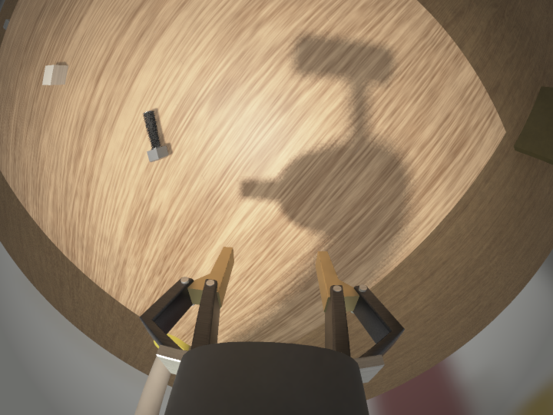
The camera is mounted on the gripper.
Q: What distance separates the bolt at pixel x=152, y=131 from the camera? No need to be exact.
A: Estimated at 22 centimeters.
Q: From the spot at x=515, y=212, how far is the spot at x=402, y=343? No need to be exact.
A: I'd say 186 centimeters.
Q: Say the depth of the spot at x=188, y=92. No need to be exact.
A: Somewhere near 22 centimeters.
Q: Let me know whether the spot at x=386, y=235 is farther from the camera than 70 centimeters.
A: No
